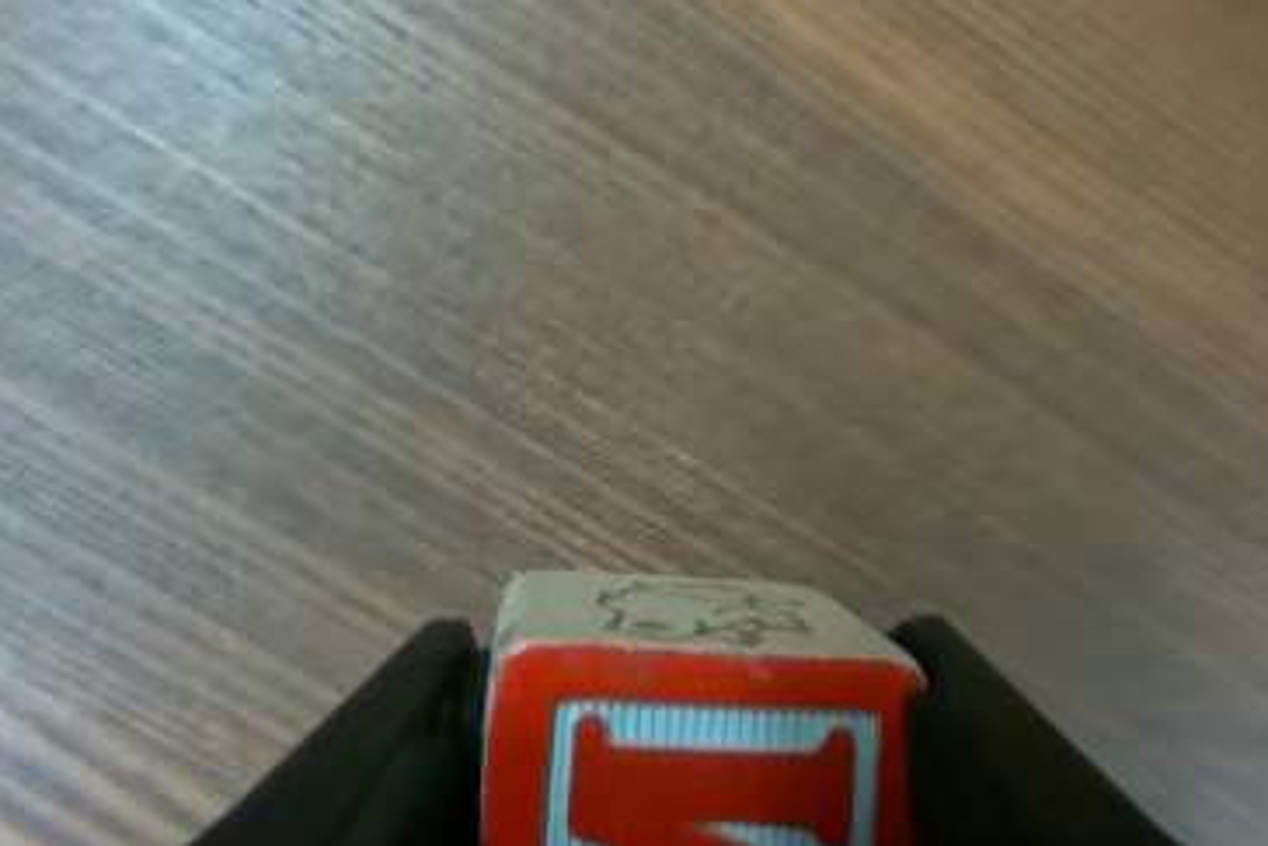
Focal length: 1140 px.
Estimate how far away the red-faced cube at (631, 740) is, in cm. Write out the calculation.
Real size: about 2.8 cm
Endpoints: (485, 736), (899, 750)
Size in the image = sqrt((899 - 485)^2 + (750 - 736)^2) = 414 px
Depth = focal length * real size / size in the image = 1140 * 2.8 / 414 = 7.7 cm
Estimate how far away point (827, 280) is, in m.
0.156
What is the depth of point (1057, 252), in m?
0.161
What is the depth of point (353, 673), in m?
0.144
